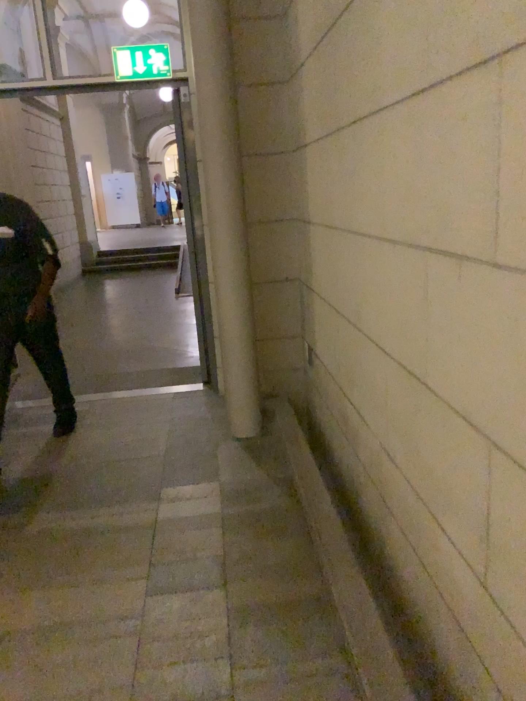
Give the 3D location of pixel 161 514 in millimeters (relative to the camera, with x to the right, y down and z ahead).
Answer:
(-466, 801, 2701)

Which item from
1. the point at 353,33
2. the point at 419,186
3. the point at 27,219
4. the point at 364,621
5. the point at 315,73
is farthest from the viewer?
the point at 27,219

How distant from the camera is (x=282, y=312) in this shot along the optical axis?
3873 millimetres

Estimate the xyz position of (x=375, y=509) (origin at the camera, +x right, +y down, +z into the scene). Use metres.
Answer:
(0.48, 0.70, 2.45)

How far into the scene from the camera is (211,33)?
2934 mm

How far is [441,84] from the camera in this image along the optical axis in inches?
54.2

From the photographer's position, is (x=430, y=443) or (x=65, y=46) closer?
(x=430, y=443)

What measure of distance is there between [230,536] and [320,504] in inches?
17.0

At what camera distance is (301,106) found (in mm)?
3074

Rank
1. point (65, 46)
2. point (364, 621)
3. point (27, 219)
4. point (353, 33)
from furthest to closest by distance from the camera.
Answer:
point (65, 46), point (27, 219), point (353, 33), point (364, 621)

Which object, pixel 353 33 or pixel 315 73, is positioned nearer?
pixel 353 33

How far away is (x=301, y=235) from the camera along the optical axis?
138 inches

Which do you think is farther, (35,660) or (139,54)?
(139,54)

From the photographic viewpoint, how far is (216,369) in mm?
3523

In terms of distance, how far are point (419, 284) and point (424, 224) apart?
0.60 ft

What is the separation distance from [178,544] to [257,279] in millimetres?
1939

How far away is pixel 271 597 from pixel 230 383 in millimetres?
1456

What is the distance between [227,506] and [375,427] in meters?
0.87

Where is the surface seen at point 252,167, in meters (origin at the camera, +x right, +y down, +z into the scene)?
(-0.06, -1.13, 3.73)

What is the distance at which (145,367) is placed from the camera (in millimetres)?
4820

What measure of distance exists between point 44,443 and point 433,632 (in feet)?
8.56

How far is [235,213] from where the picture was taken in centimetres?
316

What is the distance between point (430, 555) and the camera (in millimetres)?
1791
